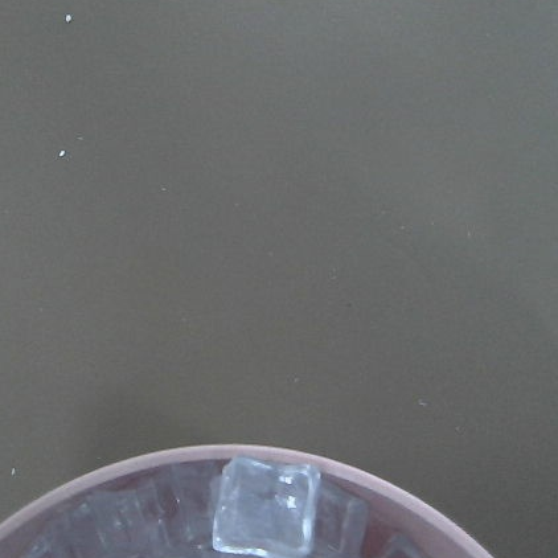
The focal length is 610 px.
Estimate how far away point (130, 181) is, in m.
0.27
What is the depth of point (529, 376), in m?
0.26
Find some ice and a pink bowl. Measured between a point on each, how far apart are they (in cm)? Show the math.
Ice: pixel (265, 513), depth ≈ 18.5 cm
Pink bowl: pixel (394, 508), depth ≈ 17.9 cm
Difference in the image plane ≈ 3.8 cm
Depth difference = 18.5 - 17.9 = 0.6 cm
Straight-line distance = sqrt(difference in the image plane^2 + depth difference^2) = sqrt(3.8^2 + 0.6^2) = 3.8 cm
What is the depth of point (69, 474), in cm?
25.4
